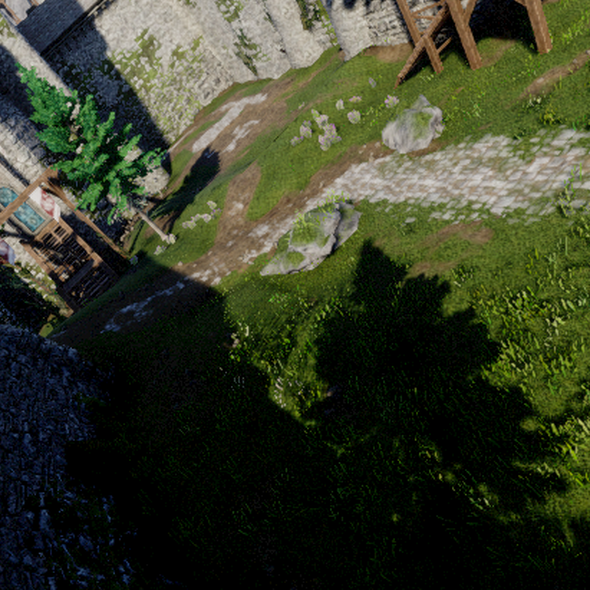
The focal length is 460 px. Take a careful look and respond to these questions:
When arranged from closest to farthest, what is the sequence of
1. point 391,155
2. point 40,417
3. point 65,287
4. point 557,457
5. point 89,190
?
point 557,457 < point 40,417 < point 391,155 < point 89,190 < point 65,287

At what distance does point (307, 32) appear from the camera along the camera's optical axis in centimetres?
3781

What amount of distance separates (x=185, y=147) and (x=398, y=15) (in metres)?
23.5

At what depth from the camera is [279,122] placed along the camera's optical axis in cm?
3434

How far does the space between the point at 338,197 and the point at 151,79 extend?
37.9 m

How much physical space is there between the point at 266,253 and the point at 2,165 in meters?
24.8

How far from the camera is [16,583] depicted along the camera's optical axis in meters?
6.04

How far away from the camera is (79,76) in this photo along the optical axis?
148ft

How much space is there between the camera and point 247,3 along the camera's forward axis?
40803 millimetres

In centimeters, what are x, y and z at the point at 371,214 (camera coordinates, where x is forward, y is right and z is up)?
(1798, 276, 289)

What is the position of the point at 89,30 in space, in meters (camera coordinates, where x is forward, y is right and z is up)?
(44.91, -19.55, 24.56)

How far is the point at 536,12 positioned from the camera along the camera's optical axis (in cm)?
1740

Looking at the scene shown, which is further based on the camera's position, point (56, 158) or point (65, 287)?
point (56, 158)

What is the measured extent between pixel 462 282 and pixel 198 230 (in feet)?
57.6

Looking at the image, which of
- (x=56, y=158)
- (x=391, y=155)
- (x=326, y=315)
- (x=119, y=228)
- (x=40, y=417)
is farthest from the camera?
(x=119, y=228)

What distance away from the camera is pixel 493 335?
10875 millimetres

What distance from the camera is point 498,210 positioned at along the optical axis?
1396 centimetres

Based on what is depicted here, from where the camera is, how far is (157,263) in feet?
82.8

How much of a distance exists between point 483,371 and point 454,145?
1039cm

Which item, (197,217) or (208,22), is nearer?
(197,217)

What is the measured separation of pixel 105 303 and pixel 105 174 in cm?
768

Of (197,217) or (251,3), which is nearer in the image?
(197,217)

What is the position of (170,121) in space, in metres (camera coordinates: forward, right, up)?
(49.45, -13.29, 17.83)
